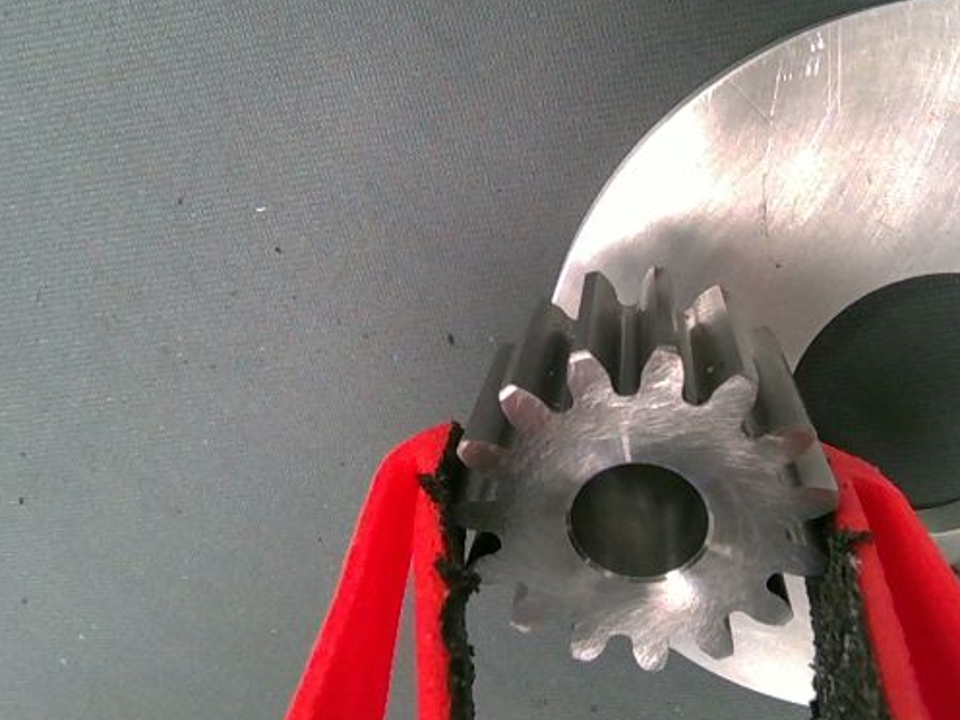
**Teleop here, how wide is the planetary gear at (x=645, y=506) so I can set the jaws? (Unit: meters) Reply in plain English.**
The span of the planetary gear at (x=645, y=506) from edge to edge is 0.036 meters.

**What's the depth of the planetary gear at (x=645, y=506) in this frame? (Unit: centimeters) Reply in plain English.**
The distance from the camera to the planetary gear at (x=645, y=506) is 8.4 centimeters.

